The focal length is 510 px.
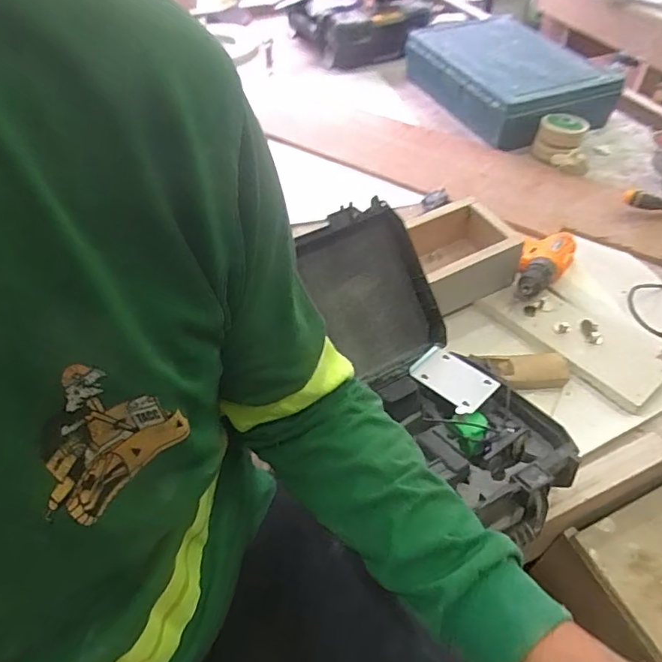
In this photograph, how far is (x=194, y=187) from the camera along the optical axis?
0.202m

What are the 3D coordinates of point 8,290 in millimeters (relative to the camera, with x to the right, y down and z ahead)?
(-108, -13, 174)

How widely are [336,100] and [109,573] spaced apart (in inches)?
50.83

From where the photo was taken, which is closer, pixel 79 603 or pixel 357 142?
pixel 79 603

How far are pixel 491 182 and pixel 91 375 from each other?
99.7 cm

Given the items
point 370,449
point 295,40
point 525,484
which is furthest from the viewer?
point 295,40

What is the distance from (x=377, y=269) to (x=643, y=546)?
485mm

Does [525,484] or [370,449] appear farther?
[525,484]

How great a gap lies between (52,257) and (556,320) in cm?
74.1

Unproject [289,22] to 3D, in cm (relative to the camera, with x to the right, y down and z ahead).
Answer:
(-12.8, -95.2, 159.0)

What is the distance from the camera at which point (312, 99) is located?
1.362 meters

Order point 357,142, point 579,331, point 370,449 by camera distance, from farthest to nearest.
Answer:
point 357,142 → point 579,331 → point 370,449

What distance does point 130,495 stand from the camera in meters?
0.246

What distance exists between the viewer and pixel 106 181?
18.3 cm

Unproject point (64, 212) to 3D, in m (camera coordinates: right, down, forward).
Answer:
(-0.092, -0.041, 0.179)

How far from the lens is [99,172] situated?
18.1cm

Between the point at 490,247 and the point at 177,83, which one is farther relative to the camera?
the point at 490,247

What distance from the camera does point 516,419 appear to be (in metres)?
0.621

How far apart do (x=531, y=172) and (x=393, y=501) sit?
0.906 metres

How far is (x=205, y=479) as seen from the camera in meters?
0.290

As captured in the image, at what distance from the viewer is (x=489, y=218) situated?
2.681 ft

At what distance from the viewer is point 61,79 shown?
0.170m

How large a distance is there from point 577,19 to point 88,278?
1.610m
